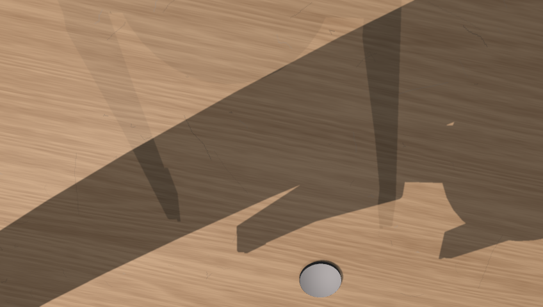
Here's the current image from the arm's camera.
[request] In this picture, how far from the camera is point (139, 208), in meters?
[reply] 0.174m
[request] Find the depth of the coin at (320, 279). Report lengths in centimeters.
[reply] 18.2cm
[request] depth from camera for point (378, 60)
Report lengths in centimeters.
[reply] 14.6cm
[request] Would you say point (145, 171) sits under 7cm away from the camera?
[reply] no
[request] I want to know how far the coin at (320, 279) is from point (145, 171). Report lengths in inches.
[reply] 4.2in
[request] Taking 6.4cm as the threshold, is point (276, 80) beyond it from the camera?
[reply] yes
